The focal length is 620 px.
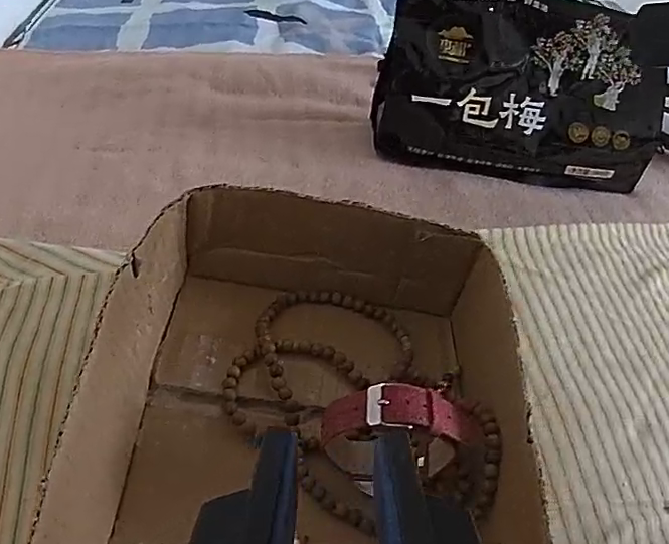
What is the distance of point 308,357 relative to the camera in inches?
12.31

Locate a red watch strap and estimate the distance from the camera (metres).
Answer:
(398, 412), 0.235 metres

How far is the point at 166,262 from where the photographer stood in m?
0.307

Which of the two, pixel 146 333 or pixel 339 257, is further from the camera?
pixel 339 257

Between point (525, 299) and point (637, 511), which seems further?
point (525, 299)

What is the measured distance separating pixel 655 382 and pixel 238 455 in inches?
9.83

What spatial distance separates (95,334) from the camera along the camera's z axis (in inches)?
9.15

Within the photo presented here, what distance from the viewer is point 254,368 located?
30.3cm

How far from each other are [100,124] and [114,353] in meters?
0.277

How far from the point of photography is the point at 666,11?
14.7 centimetres

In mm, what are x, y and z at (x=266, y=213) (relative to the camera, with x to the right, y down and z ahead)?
(-35, -30, 320)

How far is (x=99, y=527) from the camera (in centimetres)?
22.0

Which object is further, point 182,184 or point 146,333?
point 182,184

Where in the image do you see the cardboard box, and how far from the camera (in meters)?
(509, 386), 0.262 meters

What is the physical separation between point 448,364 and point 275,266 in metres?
0.107

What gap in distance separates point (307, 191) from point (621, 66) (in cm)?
27.3

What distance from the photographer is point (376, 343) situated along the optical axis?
32.9 centimetres

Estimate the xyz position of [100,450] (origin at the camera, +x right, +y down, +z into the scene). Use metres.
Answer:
(-0.093, 0.071, 0.228)

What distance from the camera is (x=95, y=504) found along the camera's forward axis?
21.8cm
